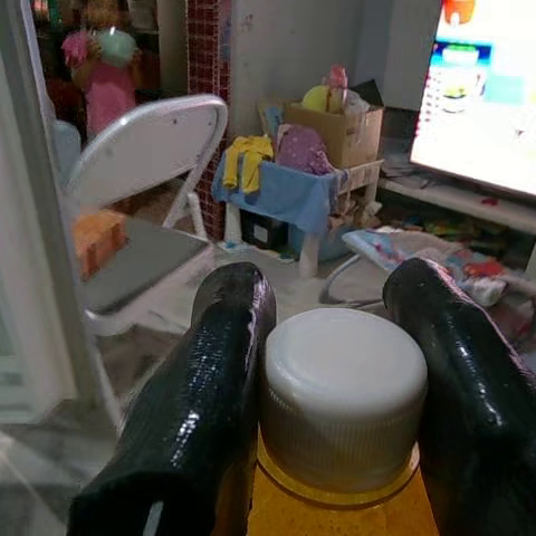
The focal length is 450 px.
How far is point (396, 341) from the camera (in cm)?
7.7
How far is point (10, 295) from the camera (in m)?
0.622
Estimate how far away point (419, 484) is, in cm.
7.7
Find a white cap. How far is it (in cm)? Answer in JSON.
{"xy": [345, 373], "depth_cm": 7.0}
